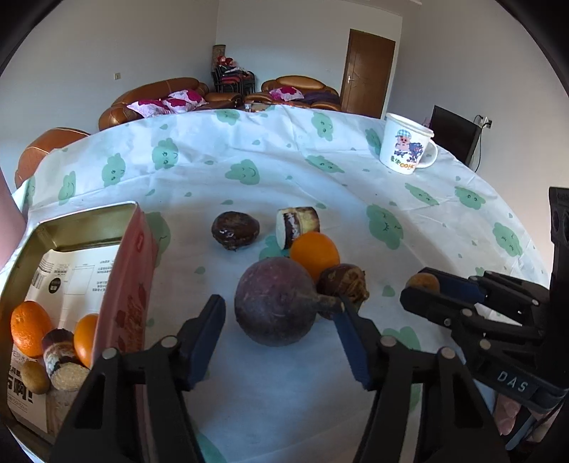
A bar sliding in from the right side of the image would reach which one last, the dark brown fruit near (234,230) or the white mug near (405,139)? the dark brown fruit
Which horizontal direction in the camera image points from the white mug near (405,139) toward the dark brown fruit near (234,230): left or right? left
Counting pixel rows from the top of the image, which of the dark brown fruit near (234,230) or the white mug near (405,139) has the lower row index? the white mug
